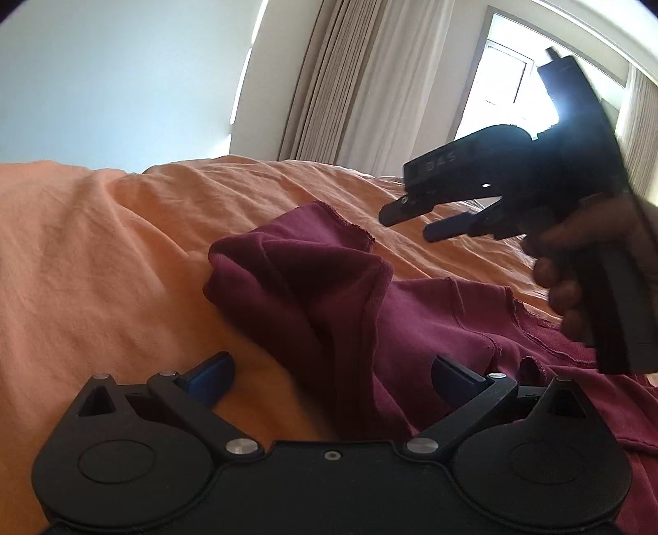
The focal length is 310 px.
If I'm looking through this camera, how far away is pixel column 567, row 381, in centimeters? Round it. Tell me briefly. Relative to the camera, pixel column 567, row 381 sits at a depth of 8 cm.
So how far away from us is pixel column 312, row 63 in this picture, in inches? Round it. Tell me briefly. Pixel column 312, row 63 appears at a camera distance of 83 in.
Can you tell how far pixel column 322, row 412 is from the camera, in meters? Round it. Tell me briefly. Measured from the camera, pixel column 322, row 412 is 0.14 m away.
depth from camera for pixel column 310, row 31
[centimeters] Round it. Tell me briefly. The camera sees pixel column 310, row 31 at a depth of 193 cm.
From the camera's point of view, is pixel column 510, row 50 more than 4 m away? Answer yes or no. No.
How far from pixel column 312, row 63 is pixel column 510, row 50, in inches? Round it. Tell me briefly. Taking depth into account, pixel column 510, row 50 and pixel column 312, row 63 are 81 in apart.
